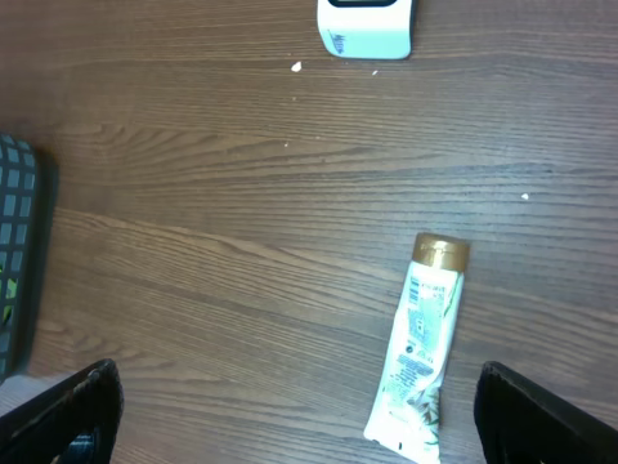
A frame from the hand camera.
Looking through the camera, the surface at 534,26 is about 39.4cm away.
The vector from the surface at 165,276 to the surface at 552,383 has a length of 42.9cm.
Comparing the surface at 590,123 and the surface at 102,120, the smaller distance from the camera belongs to the surface at 590,123.
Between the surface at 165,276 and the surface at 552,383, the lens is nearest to the surface at 552,383.
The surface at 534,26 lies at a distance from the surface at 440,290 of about 26.4cm.
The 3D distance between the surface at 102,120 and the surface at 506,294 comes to 54.1cm.
